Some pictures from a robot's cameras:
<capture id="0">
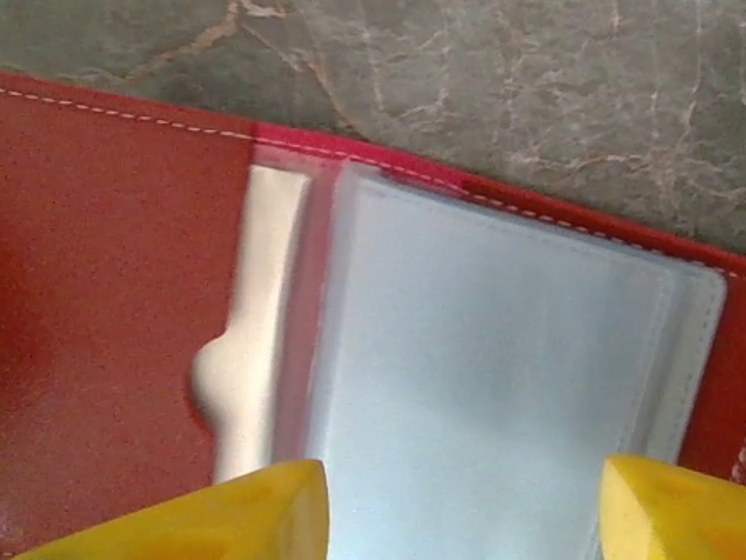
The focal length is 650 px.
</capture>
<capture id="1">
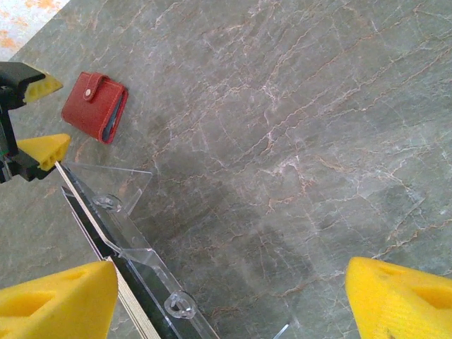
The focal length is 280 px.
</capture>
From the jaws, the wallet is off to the left as seen in the photo.
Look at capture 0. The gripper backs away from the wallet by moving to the right.
